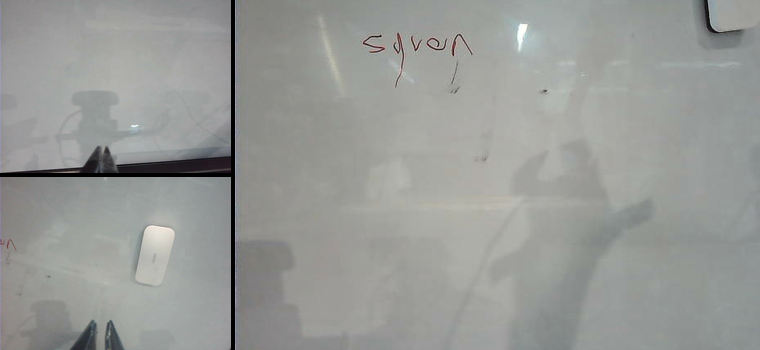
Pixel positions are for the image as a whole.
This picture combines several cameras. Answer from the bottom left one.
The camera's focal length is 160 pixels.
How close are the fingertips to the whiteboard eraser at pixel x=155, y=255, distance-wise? ~27.6 centimetres
